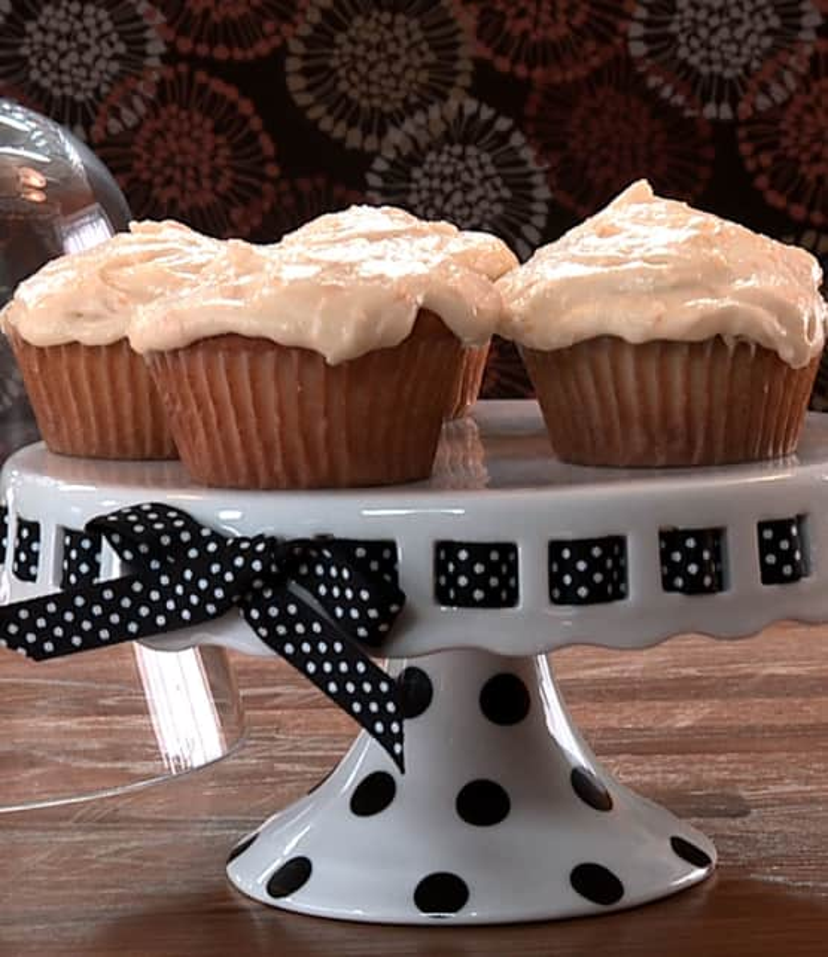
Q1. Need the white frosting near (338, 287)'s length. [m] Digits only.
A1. 0.084

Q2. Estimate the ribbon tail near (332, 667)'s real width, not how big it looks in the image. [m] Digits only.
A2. 0.012

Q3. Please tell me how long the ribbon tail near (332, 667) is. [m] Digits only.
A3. 0.046

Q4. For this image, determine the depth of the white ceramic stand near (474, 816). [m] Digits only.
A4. 0.682

